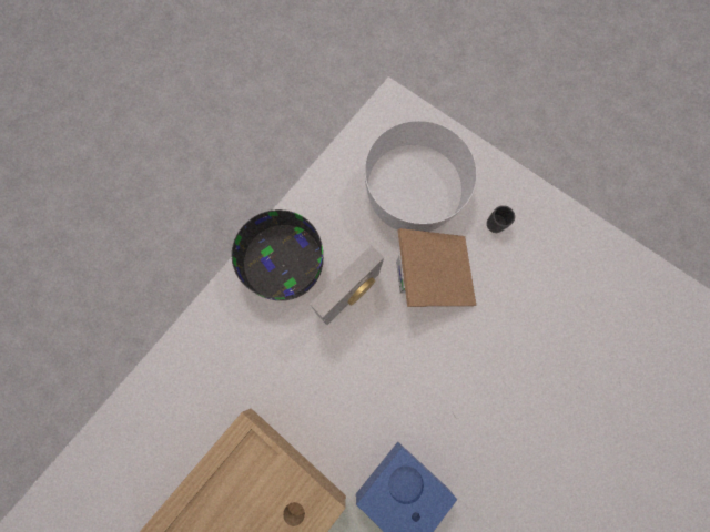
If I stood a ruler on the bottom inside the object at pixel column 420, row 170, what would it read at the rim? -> 5.7 cm
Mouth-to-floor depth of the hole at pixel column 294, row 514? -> 3.8 cm
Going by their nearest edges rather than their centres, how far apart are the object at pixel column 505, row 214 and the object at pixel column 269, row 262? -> 25.1 cm
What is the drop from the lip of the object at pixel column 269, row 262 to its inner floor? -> 5.2 cm
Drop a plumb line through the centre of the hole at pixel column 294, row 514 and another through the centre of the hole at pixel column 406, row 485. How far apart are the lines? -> 13.9 cm
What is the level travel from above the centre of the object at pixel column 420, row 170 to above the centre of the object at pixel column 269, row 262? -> 23.2 cm
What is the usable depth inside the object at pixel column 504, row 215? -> 2.9 cm
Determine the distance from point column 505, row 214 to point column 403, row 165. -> 17.3 cm
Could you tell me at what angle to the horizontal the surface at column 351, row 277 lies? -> 1°
